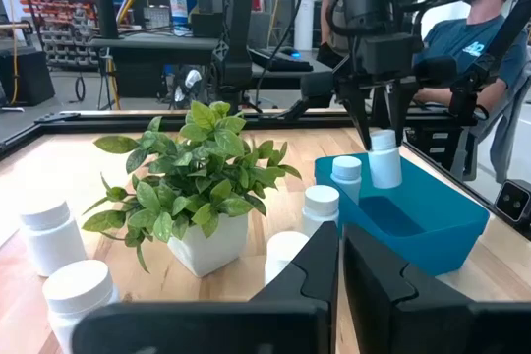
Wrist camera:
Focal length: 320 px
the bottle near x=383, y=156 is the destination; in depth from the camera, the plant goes farther
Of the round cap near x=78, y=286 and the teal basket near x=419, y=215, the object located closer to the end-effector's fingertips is the round cap.
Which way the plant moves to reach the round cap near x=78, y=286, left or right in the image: left.
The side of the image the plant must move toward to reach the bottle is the right.
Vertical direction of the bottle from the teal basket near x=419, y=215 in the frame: up
